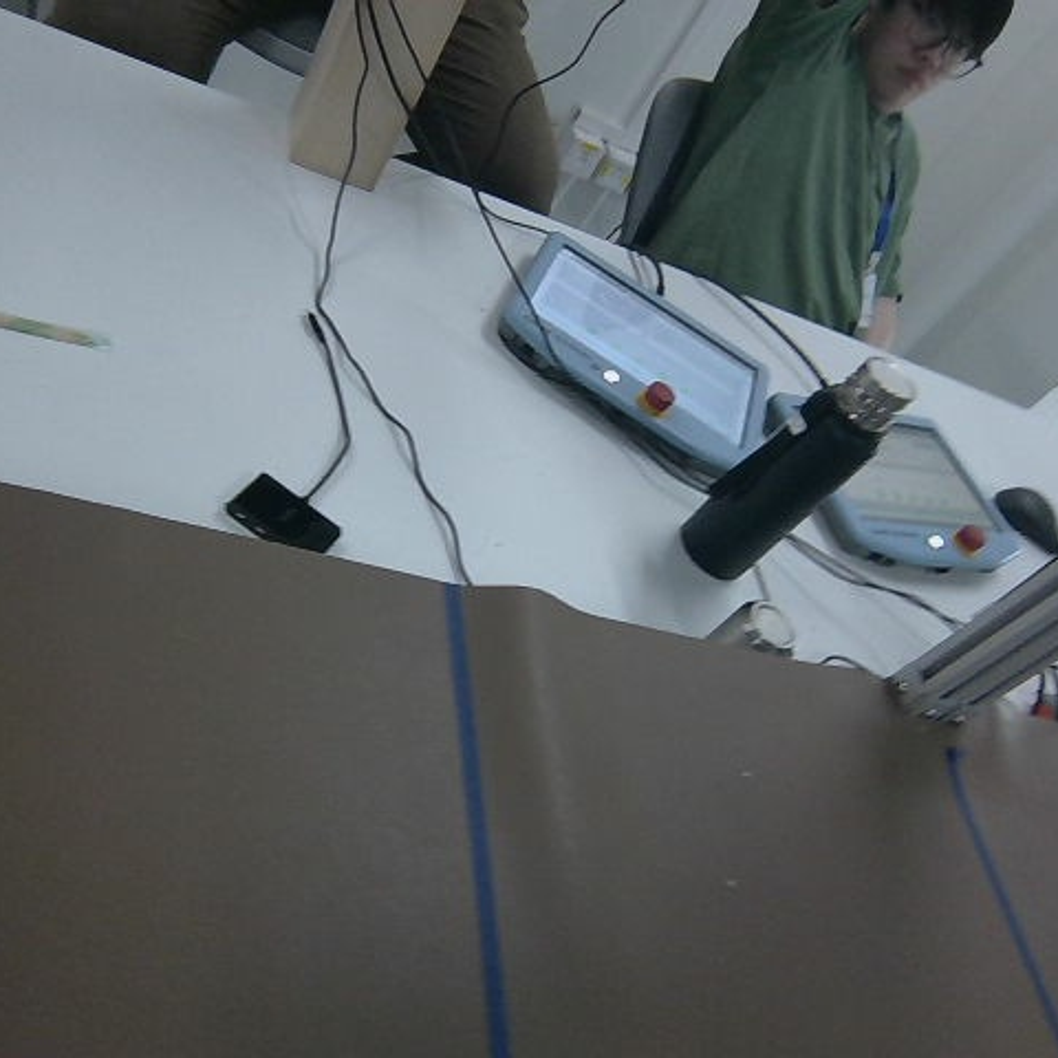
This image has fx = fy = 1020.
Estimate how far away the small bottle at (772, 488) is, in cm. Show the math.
Actual size ≈ 22.9 cm
Endpoints: (694, 560), (900, 373)
Size in the image = √((900 − 694)² + (560 − 373)²) = 278 px
Depth = focal length × actual size / size in the image = 1020 × 22.9 / 278 = 84.0 cm
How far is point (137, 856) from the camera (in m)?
0.423
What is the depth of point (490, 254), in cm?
108.5
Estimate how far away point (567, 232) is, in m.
1.195
